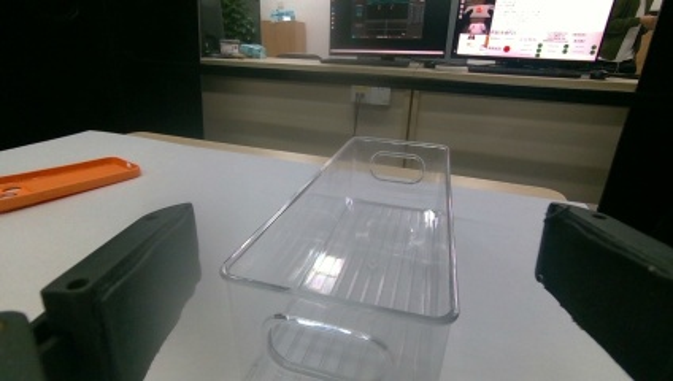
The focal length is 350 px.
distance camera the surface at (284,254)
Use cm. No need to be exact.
Approximately 22 cm.
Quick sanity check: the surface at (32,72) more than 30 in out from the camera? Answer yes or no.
Yes.
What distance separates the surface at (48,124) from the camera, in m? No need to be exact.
Approximately 1.27 m.
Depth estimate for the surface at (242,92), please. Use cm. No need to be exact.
Approximately 170 cm.
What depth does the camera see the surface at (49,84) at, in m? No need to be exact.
Approximately 1.27 m.
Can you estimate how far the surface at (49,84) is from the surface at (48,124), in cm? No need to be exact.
Approximately 15 cm.
